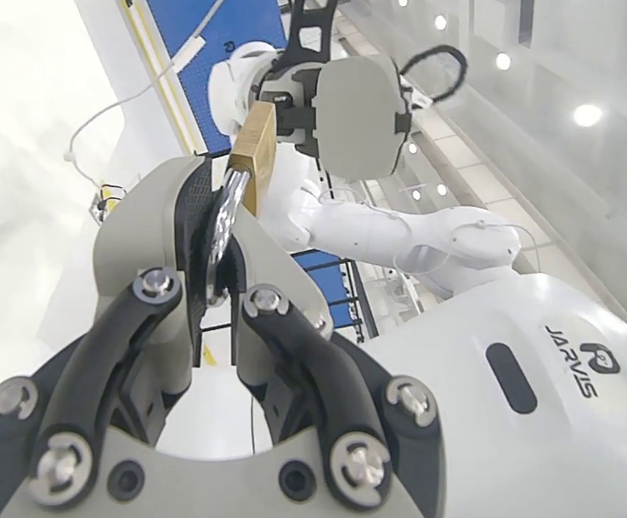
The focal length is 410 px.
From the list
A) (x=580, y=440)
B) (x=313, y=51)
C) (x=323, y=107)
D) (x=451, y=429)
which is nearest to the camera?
(x=323, y=107)

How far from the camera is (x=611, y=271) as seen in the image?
17.122 ft

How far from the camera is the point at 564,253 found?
5681 mm

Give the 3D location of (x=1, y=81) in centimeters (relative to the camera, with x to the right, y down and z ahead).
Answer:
(-29.9, -16.9, 32.0)

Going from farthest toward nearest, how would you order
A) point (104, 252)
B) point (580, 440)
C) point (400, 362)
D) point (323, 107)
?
point (400, 362) > point (580, 440) > point (323, 107) > point (104, 252)

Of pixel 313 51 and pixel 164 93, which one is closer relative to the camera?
pixel 313 51

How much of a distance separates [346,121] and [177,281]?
0.136 meters

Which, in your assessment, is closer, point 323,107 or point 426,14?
point 323,107

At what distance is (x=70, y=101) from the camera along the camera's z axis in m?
0.451

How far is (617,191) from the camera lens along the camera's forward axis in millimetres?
4767

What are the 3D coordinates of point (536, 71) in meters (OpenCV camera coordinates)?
(2.623, -2.207, 5.070)

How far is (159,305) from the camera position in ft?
0.269

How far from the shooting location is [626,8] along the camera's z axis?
382.4cm

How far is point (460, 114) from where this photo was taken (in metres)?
6.461

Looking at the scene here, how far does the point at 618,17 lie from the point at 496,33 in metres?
1.617

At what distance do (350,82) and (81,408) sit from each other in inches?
6.61

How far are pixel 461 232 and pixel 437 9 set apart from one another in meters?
6.739

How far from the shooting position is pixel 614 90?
14.115 ft

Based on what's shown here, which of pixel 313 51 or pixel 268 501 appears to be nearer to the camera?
pixel 268 501

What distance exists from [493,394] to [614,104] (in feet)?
16.734

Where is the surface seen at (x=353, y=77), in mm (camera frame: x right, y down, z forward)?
(19, -81, 182)

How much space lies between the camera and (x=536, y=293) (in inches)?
19.45

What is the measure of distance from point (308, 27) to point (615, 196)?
552.2 cm
